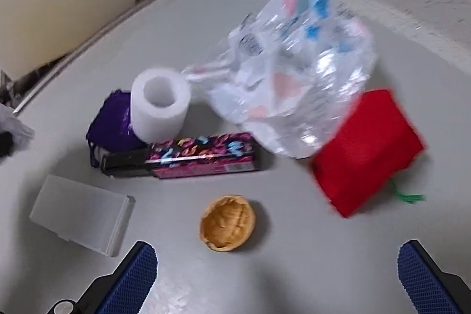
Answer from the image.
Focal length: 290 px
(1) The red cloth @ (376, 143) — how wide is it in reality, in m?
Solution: 0.041
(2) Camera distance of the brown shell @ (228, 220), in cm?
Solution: 18.9
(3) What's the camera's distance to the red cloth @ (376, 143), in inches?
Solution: 6.1
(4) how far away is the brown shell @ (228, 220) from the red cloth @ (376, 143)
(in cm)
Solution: 10.5
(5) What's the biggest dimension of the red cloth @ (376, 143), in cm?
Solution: 6.9
